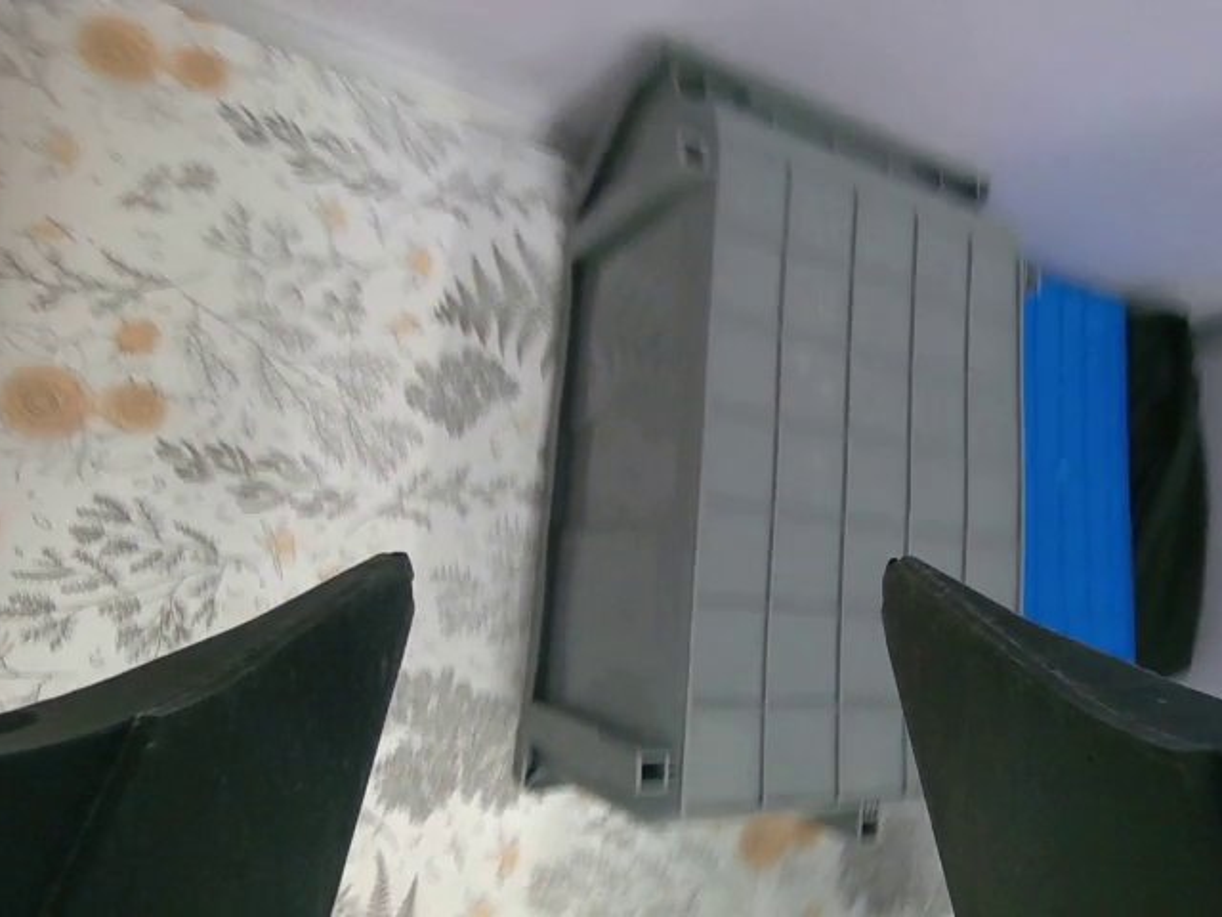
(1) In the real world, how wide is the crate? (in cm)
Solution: About 31.1 centimeters.
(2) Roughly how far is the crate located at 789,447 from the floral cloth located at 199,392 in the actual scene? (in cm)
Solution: It's about 33.2 centimeters.
